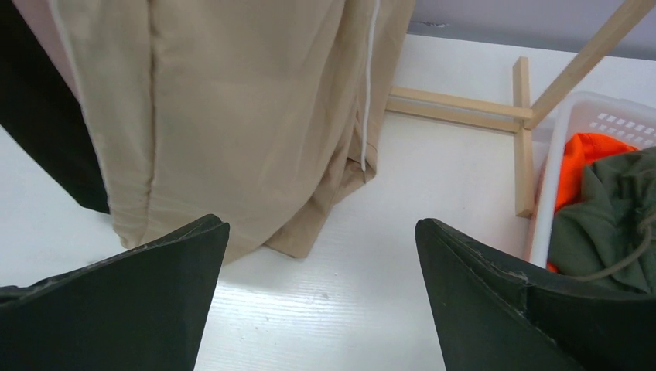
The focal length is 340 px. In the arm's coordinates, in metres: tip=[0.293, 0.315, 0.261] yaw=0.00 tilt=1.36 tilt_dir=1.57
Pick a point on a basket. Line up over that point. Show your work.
Basket: pixel (599, 108)
Spot straight below the gripper: (320, 305)
Gap right in the picture ≈ 0.322 m
Gap up in the picture ≈ 0.205 m
Picture right, in the arm's axes = (cos(yaw), sin(yaw)) = (cos(0.00), sin(0.00)) = (1.000, 0.000)
Picture up, in the arm's axes = (-sin(yaw), cos(yaw)) = (0.000, 1.000)
Move = gap right · picture right + gap up · picture up = 0.322 · (1.000, 0.000) + 0.205 · (0.000, 1.000) = (0.322, 0.205) m
Goal = tip + move = (0.293, 0.315) + (0.322, 0.205) = (0.615, 0.520) m
Distance to move = √(0.322² + 0.205²) = 0.382 m
Already lined up (within 0.02 m)? 0.382 ≥ 0.02, so no
